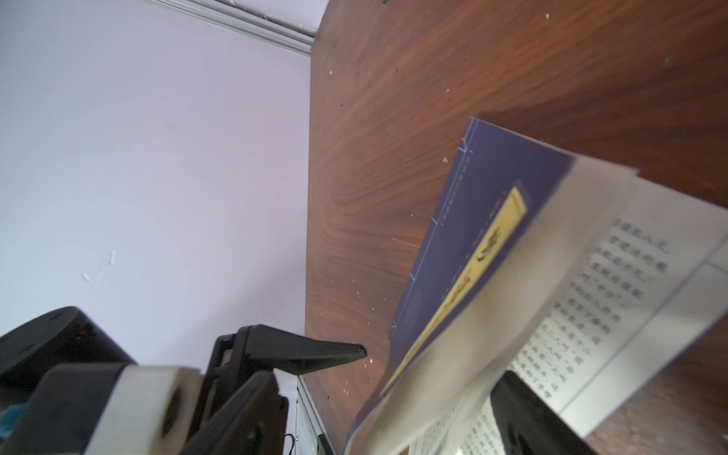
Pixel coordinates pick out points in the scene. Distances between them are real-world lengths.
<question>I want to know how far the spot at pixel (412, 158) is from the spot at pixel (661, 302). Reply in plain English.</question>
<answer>The Euclidean distance from the spot at pixel (412, 158) to the spot at pixel (661, 302) measures 172 mm.</answer>
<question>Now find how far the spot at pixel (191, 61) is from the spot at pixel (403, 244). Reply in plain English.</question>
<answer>Going straight from the spot at pixel (403, 244) to the spot at pixel (191, 61) covers 600 mm.</answer>
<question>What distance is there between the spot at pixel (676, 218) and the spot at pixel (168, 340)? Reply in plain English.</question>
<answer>The spot at pixel (676, 218) and the spot at pixel (168, 340) are 703 mm apart.</answer>
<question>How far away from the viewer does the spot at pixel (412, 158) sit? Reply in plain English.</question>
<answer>From where the picture was taken, the spot at pixel (412, 158) is about 229 mm away.</answer>
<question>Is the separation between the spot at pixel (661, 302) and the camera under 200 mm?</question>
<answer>yes</answer>
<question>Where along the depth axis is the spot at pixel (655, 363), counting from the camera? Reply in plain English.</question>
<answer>The range from the camera to the spot at pixel (655, 363) is 90 mm.</answer>
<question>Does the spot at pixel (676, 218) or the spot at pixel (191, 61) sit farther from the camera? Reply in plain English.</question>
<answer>Of the spot at pixel (676, 218) and the spot at pixel (191, 61), the camera is farther from the spot at pixel (191, 61).</answer>
